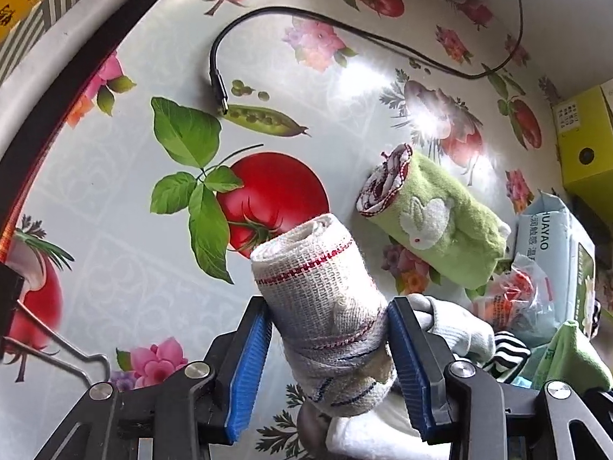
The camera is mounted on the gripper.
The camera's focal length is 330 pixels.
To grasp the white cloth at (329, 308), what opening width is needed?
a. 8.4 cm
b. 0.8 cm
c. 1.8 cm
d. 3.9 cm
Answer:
d
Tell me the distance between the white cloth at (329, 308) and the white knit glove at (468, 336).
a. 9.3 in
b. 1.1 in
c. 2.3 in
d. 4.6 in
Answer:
d
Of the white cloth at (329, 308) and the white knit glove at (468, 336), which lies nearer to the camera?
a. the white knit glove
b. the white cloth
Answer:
b
